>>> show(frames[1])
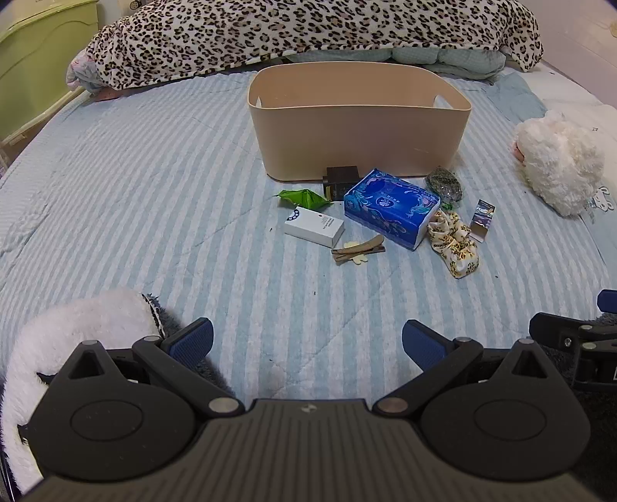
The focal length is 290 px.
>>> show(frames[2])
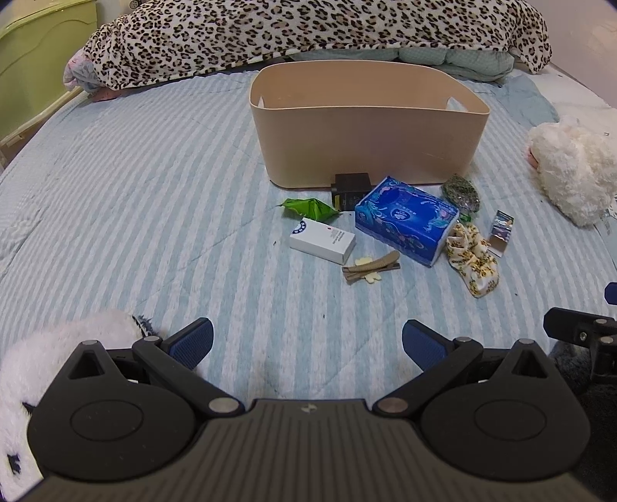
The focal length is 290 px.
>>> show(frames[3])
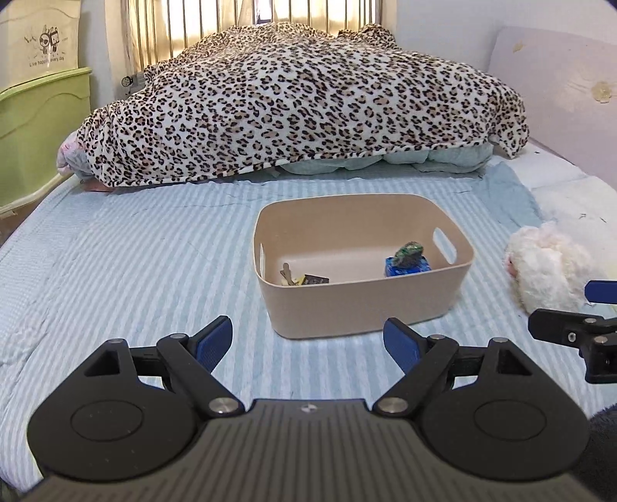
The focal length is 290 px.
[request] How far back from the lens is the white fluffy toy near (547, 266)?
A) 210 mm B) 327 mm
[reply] B
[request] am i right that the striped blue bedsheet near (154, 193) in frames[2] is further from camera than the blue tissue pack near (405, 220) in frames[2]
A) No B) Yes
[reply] B
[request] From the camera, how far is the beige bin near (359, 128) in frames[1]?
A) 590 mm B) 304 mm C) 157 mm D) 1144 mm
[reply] B
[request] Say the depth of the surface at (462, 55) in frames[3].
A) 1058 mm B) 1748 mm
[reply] A
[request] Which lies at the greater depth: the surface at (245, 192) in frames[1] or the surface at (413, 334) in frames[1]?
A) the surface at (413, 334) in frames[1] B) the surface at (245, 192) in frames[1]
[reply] B
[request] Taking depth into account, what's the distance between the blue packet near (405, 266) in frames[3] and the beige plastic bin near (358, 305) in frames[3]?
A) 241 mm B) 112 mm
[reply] B
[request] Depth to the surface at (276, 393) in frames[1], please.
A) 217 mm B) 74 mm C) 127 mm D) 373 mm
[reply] A
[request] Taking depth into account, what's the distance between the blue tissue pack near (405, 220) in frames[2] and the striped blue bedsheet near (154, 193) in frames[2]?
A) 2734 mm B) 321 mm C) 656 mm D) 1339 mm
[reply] B
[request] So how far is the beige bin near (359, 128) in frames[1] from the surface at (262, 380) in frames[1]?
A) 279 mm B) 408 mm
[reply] A
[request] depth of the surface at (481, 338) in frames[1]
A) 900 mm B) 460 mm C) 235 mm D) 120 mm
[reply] C
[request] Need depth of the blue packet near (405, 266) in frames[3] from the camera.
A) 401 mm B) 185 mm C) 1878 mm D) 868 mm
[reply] A
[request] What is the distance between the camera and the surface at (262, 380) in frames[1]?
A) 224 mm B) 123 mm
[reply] A
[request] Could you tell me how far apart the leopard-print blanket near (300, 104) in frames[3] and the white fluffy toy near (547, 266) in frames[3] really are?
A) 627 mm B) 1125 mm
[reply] A
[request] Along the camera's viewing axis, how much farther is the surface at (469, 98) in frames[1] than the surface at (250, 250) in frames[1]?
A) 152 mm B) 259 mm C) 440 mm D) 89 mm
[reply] B
